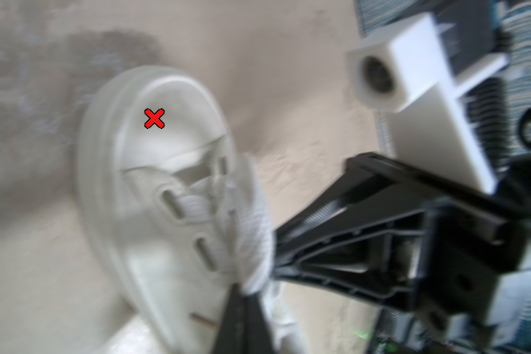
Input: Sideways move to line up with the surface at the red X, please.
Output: Left by 4.6 cm.
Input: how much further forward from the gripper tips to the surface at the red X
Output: About 5.3 cm.
